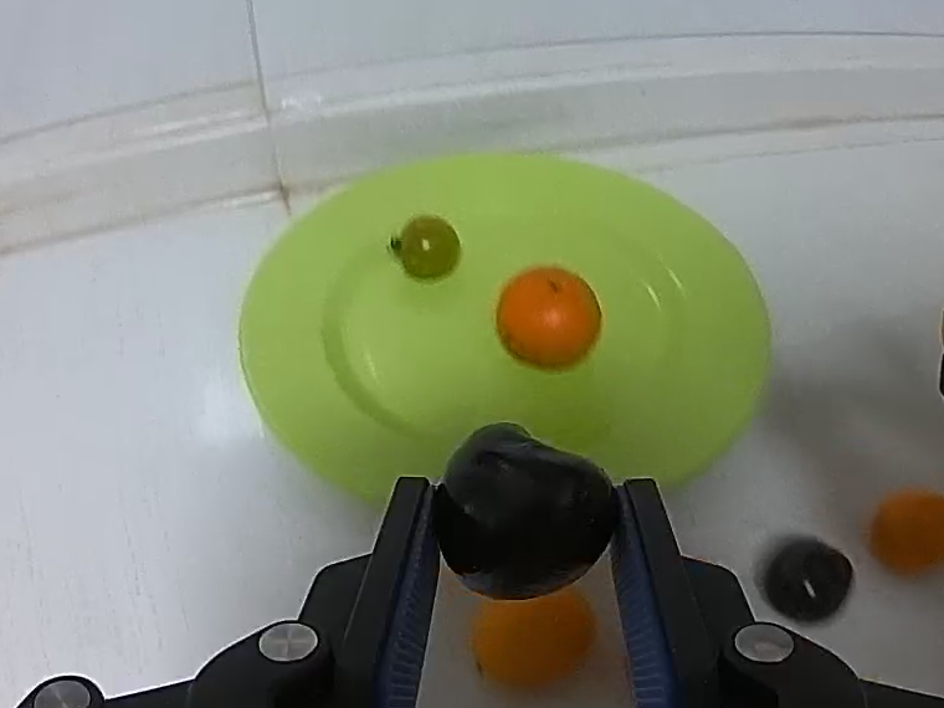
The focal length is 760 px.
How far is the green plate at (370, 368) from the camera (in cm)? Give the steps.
True size ~ 21.6 cm
Edges: (240, 339), (764, 307)
Size in pixels = sqrt((764 - 240)**2 + (339 - 307)**2) = 525 px
Depth = focal length * true size / size in pixels = 760 * 21.6 / 525 = 31.3 cm
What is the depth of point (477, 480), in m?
0.110
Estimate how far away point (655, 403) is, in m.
0.286
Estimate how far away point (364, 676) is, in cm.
7.5
